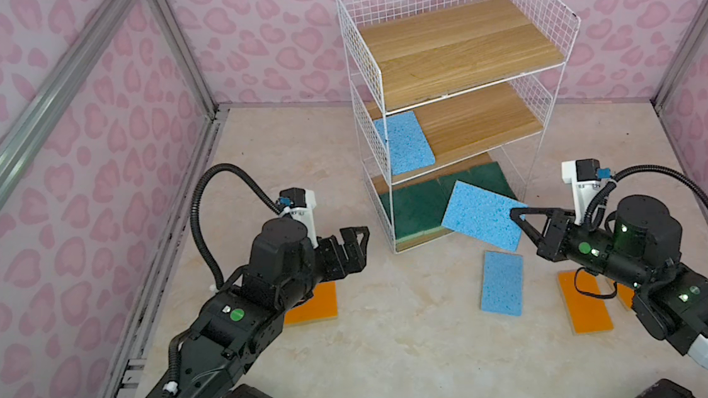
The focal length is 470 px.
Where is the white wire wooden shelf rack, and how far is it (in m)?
(447, 70), 0.700 m
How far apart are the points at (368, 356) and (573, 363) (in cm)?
36.3
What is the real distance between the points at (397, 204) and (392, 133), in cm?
22.9
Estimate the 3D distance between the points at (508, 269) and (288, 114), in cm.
67.5
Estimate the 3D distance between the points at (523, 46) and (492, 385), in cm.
57.3
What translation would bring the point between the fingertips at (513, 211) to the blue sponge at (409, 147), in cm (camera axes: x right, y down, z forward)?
-16.0, -9.8, 8.0
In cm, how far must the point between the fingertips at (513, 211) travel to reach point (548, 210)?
6.6
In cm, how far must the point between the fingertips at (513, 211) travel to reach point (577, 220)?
10.9
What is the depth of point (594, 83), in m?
1.219
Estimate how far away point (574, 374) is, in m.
0.818
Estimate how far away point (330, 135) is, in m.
1.176
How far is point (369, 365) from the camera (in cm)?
83.2
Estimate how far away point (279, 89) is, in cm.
123.0
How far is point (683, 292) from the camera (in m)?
0.543
